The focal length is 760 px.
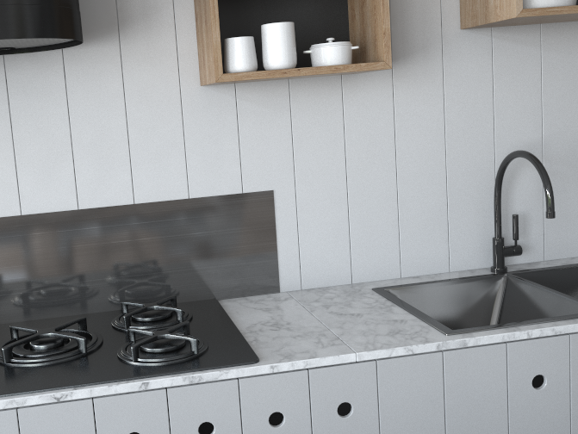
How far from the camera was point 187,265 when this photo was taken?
6.96 feet

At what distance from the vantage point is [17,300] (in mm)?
2011

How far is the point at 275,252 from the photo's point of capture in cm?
219

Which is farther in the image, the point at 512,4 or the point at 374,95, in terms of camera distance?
the point at 374,95

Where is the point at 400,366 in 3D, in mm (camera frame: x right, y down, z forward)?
(240, 325, 1702)

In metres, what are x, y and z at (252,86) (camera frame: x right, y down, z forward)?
(-0.10, -0.36, 2.11)

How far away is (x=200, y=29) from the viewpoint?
1976 millimetres

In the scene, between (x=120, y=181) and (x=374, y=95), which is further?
(x=374, y=95)

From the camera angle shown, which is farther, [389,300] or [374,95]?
[374,95]

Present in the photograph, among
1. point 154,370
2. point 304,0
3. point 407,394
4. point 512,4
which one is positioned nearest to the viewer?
point 154,370

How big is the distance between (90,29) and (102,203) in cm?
47

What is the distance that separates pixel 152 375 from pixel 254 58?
0.80 m

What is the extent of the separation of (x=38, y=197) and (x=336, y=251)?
2.82ft

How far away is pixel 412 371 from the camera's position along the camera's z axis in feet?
5.62

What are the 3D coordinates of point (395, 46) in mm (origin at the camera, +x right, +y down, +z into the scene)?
(297, -484, 2199)

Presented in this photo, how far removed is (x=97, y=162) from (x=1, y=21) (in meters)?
0.56

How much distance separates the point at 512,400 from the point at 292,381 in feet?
1.69

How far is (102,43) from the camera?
1981 millimetres

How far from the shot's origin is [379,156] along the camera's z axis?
2.23 m

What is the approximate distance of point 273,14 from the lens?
82.3 inches

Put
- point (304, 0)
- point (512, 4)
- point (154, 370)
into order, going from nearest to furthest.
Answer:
point (154, 370)
point (512, 4)
point (304, 0)

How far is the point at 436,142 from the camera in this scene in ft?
7.45

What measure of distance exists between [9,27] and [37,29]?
0.06 meters
